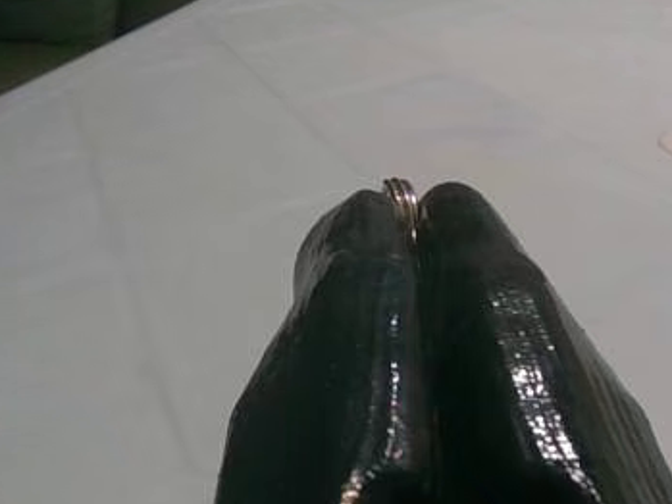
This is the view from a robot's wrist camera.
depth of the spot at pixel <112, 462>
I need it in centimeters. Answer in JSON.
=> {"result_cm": 19}
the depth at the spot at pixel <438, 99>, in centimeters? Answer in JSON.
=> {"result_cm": 42}
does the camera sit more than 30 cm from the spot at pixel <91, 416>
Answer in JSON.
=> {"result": false}
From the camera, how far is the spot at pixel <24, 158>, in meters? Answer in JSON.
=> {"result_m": 0.36}
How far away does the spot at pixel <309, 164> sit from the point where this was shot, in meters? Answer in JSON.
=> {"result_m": 0.34}
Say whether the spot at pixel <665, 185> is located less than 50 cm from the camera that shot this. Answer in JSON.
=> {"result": true}
